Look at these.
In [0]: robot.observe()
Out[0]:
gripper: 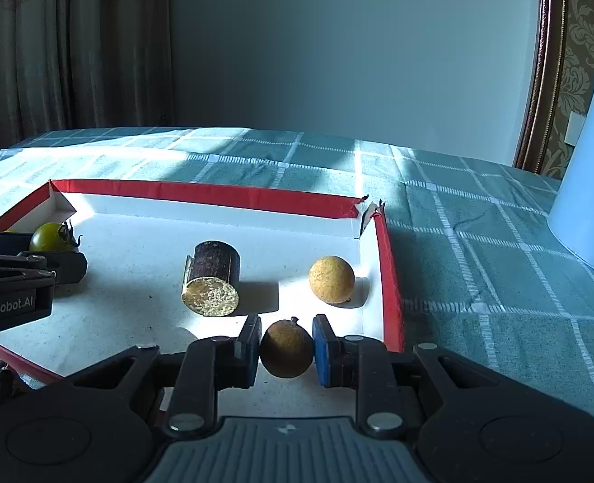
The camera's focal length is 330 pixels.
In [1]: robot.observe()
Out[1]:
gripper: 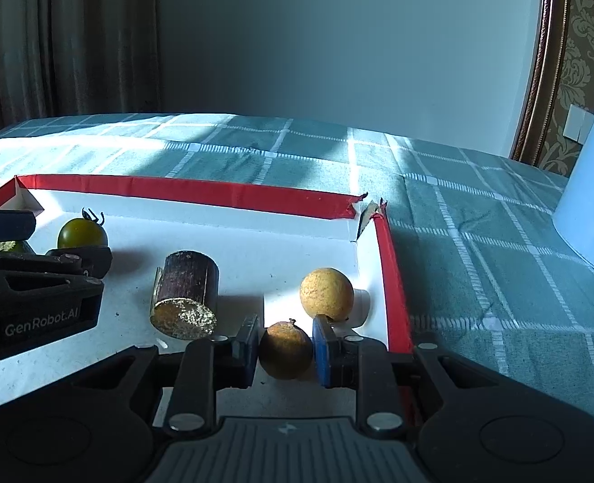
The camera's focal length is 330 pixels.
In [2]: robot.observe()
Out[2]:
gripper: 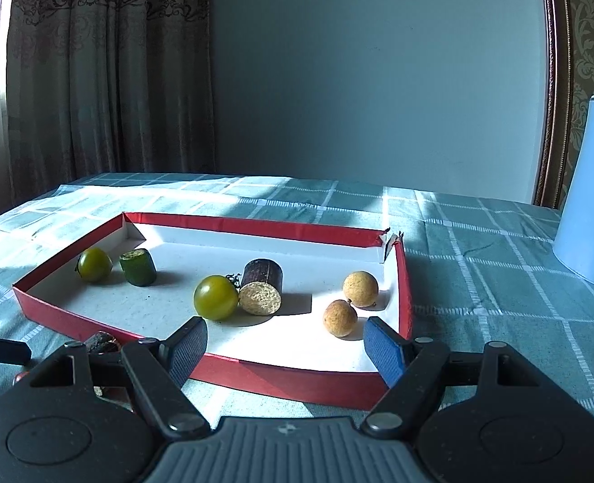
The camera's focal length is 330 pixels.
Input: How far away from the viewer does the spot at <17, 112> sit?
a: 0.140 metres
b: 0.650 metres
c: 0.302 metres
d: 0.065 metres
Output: b
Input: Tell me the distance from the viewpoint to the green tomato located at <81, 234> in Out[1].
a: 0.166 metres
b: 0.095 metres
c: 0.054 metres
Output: a
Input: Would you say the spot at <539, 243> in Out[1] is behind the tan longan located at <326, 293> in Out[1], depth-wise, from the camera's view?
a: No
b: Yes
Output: b
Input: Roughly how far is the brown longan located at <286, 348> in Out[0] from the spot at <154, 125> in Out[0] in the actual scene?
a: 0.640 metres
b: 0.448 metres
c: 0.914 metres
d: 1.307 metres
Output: d
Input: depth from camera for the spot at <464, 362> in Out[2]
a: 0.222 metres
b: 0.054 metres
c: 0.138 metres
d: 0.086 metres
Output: d
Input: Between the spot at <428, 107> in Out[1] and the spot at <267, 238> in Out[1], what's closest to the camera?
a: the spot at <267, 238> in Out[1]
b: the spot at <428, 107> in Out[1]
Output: a
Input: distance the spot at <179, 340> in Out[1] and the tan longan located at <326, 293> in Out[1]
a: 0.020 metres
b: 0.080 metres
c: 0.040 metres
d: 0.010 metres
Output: b
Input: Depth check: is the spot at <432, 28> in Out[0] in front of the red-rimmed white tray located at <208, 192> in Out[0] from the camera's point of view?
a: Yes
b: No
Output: b
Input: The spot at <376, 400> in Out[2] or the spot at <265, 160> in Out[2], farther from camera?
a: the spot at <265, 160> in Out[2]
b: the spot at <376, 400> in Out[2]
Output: a
